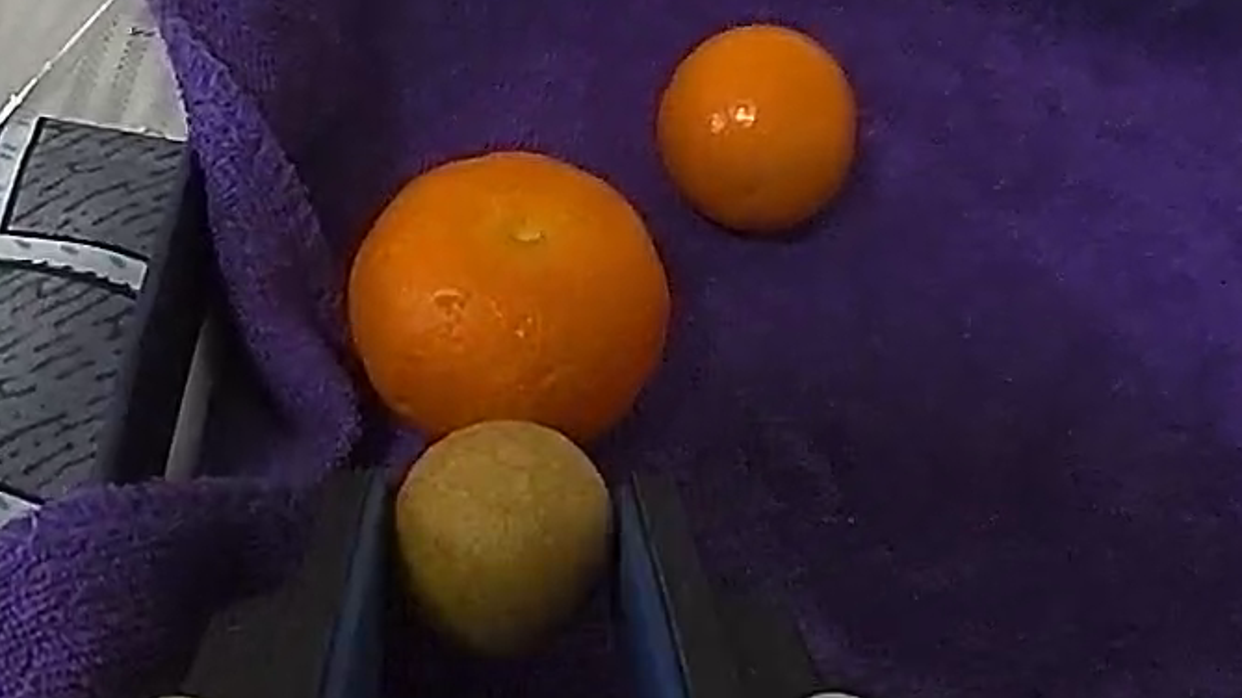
[request] How broad is the small brownish-green fruit @ 504,535? Tell me briefly.
[reply] roughly 2.3 cm
[request] checking depth order, the purple towel @ 1072,414 or the small brownish-green fruit @ 504,535 nearer the camera? Tell me briefly.
[reply] Going with the small brownish-green fruit.
[request] From the camera, how far is the large orange @ 511,296? Tell me briefly.
[reply] 13.2 cm from the camera.
